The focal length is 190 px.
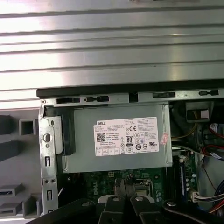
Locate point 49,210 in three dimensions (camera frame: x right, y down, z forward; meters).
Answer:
(-0.070, 0.111, 0.204)

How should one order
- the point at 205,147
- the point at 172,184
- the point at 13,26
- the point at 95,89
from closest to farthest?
1. the point at 95,89
2. the point at 205,147
3. the point at 172,184
4. the point at 13,26

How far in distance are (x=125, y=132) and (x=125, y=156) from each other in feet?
0.096

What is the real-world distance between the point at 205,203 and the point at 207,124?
0.144 m

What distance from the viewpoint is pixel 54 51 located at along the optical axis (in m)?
0.384

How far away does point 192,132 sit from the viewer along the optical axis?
371 millimetres

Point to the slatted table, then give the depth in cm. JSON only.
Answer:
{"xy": [113, 47], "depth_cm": 38.7}

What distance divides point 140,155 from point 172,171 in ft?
0.558

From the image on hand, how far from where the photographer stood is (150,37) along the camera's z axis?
0.389m

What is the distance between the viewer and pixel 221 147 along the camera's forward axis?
31.1cm

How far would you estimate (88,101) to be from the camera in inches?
8.44

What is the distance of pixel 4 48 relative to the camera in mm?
383

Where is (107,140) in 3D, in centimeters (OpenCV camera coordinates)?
(-0.5, 3.4, 22.3)

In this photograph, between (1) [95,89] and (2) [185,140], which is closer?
(1) [95,89]

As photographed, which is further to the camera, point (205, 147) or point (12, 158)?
point (12, 158)

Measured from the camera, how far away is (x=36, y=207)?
13.71 inches

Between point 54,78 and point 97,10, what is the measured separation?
0.551ft

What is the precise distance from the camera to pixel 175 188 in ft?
1.160
